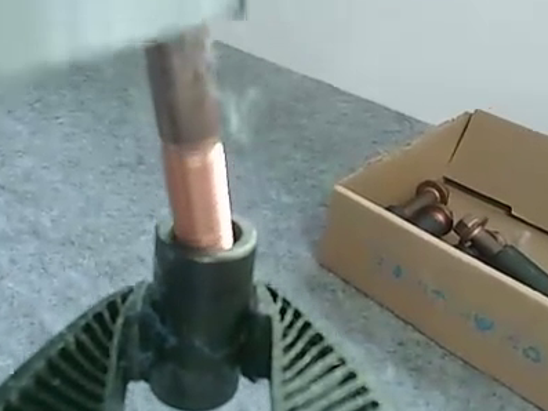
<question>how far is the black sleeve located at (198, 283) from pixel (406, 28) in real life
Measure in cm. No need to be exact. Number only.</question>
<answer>43</answer>
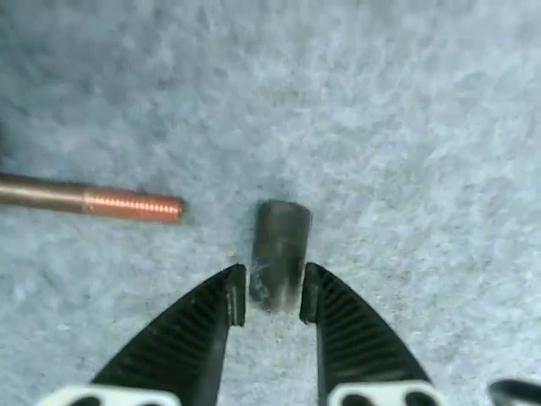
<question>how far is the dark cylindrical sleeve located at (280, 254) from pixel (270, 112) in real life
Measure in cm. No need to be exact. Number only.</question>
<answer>4</answer>
